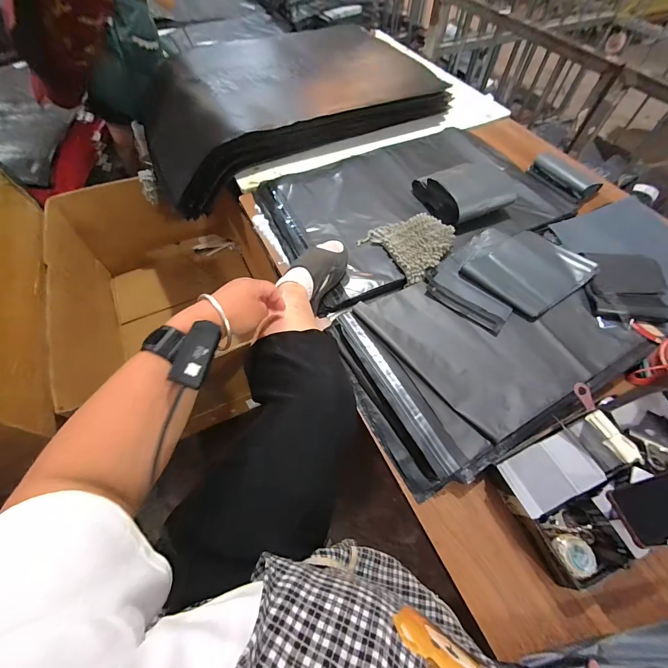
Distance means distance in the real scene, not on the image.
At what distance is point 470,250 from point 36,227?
1.434 m

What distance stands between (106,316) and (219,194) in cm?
71.1

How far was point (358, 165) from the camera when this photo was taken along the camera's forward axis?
1.168 metres

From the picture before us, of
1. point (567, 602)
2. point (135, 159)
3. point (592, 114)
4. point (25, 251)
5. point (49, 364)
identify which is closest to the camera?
point (567, 602)

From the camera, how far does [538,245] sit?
927mm

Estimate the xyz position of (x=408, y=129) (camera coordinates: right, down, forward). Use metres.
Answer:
(0.319, -0.873, 1.360)

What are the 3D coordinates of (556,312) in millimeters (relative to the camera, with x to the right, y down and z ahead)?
(564, -54, 808)

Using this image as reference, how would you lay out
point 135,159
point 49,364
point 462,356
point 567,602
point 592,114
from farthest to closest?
point 135,159, point 592,114, point 49,364, point 462,356, point 567,602

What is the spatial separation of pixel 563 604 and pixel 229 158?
1.399m

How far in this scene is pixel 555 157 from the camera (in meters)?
1.185

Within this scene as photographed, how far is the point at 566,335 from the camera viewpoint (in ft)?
2.551

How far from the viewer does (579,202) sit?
1.079 meters

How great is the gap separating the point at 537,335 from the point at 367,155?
2.943 ft

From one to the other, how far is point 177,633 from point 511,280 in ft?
3.130

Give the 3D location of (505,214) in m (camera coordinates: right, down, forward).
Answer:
(0.555, -0.386, 1.031)

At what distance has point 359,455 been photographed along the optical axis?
123.0 centimetres

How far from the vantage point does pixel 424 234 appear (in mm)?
898

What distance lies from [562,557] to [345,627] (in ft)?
1.708

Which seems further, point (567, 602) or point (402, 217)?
point (402, 217)

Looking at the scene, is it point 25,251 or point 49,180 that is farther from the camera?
point 49,180

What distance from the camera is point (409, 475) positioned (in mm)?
629

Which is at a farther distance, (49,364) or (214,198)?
(214,198)

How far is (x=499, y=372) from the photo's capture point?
0.713 m
